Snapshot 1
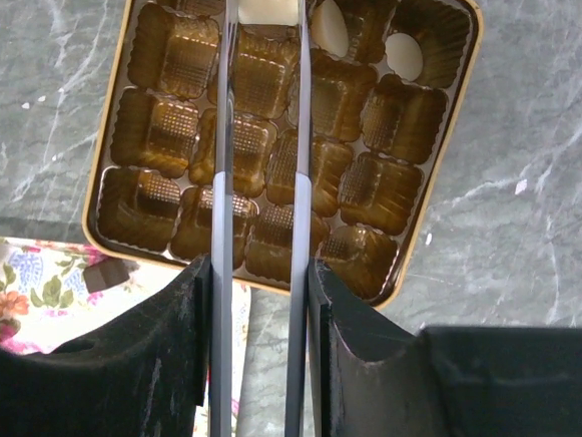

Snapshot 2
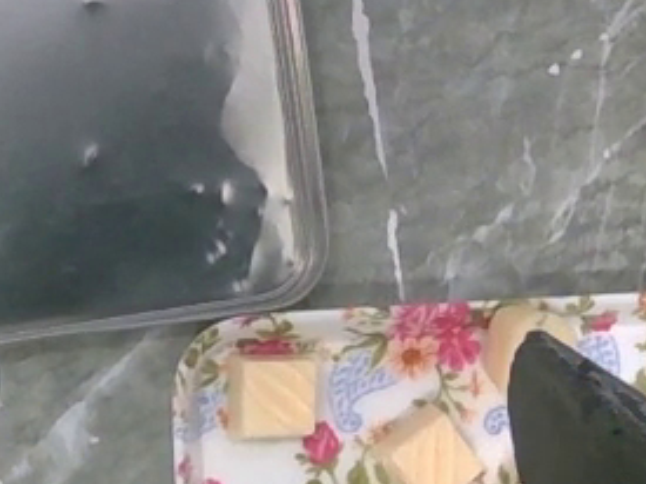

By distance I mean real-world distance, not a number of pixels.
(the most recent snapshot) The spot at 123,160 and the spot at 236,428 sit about 9 centimeters from each other.
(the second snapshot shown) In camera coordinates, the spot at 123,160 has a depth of 32 centimeters.
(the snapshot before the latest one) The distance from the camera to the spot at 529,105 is 30 centimeters.
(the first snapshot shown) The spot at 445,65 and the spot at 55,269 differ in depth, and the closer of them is the spot at 445,65.
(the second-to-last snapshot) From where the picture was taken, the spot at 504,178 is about 31 centimeters away.
